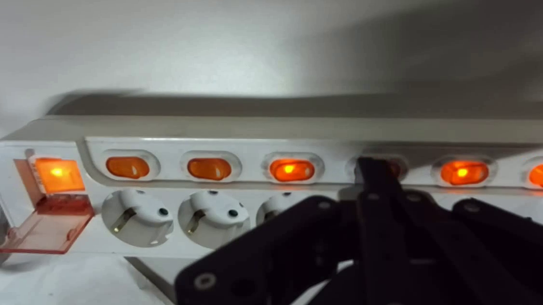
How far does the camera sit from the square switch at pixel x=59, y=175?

Its depth is about 18.7 cm.

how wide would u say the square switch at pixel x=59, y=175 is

Just about 2.2 cm.

